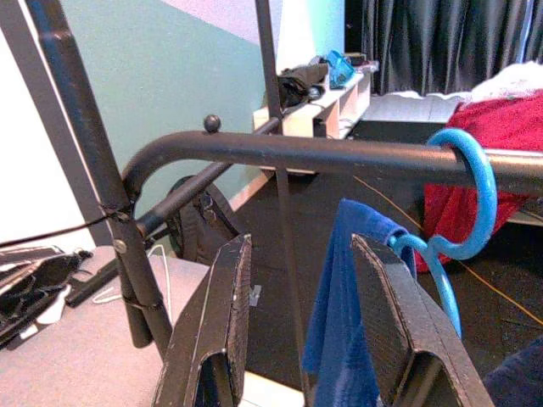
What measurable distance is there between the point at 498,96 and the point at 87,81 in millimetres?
1749

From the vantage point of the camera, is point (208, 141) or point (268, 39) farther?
point (268, 39)

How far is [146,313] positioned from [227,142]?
0.552 feet

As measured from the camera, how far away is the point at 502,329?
3.563ft

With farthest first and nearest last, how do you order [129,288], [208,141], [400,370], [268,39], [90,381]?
[90,381], [268,39], [129,288], [208,141], [400,370]

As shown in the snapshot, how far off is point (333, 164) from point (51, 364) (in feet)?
2.679

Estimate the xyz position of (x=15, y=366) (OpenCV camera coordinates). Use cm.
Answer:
(-52.6, 34.5, 71.7)

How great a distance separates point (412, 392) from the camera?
73mm

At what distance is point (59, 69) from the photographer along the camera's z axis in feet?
0.622

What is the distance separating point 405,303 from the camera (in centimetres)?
7.6

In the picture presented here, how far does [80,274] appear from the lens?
3.179 feet

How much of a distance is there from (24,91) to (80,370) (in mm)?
698

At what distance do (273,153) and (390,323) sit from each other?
0.366 feet

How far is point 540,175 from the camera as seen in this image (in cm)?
12.6

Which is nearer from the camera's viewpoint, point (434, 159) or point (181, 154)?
point (434, 159)

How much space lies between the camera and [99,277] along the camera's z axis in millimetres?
918

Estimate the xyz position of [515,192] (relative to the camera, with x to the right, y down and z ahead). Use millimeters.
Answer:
(96, -3, 134)

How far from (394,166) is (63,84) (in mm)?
182

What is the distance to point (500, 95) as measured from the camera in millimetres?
1498

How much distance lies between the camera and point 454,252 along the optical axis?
154mm

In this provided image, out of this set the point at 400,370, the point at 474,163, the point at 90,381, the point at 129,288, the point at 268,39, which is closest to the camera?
the point at 400,370

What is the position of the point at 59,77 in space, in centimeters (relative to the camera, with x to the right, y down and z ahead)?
(-11.7, -6.9, 19.2)

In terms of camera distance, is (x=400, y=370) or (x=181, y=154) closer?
(x=400, y=370)
